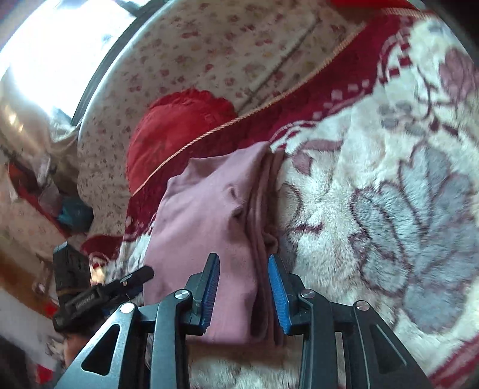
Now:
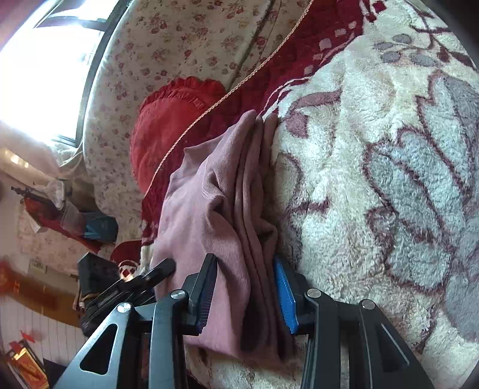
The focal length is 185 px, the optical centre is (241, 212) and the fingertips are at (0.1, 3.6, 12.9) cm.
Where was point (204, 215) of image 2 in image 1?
[217, 221]
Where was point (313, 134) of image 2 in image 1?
[315, 173]
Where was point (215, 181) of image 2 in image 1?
[234, 194]
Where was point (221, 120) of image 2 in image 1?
[228, 140]
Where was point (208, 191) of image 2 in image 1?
[228, 201]
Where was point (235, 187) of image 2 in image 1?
[250, 202]
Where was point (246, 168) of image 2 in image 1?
[259, 189]
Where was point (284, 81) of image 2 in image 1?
[293, 120]
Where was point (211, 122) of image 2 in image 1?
[218, 140]
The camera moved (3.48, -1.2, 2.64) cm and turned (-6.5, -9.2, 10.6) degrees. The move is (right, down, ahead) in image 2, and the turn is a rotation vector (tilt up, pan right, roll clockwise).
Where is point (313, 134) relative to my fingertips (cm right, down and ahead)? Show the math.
In image 1: (315, 173)
Lens distortion: significant, but it mostly cancels in the depth
Without the rotation = (315, 173) rotated by (6.5, 9.2, -10.6) degrees = (344, 129)
Shift in x = 344 - 313 = 31 px
Pixels from centre = 344 - 241 = 103 px
Depth = (focal length * move right - pixels from centre * move ahead) / shift = (185 * 3.48 - 103 * 2.64) / 31 = (643.8 - 271.92) / 31 = 371.88 / 31 = 12.0 cm
Right of the camera: about 5.4 cm
Down from the camera: about -5.7 cm
Offset = (right, down, depth) - fingertips = (5.4, -5.7, 12.0) - (0.1, 3.6, 12.9) = (5.3, -9.3, -0.9) cm
If I closed now, would that point be between the fingertips? no
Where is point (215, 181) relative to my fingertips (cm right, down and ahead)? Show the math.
In image 1: (234, 194)
Lens distortion: small
Without the rotation = (234, 194) rotated by (6.5, 9.2, -10.6) degrees = (259, 171)
Shift in x = 259 - 215 = 44 px
Pixels from centre = 259 - 241 = 18 px
Depth = (focal length * move right - pixels from centre * move ahead) / shift = (185 * 3.48 - 18 * 2.64) / 44 = (643.8 - 47.52) / 44 = 596.28 / 44 = 13.6 cm
Right of the camera = (x - centre x) * depth / focal length = (215 - 241) * 13.6 / 185 = -1.9 cm
Down from the camera = (y - centre y) * depth / focal length = (181 - 212) * 13.6 / 185 = -2.3 cm
Offset = (right, down, depth) - fingertips = (-1.9, -2.3, 13.6) - (0.1, 3.6, 12.9) = (-2.0, -5.9, 0.7) cm
If I closed now, would that point be between the fingertips? no
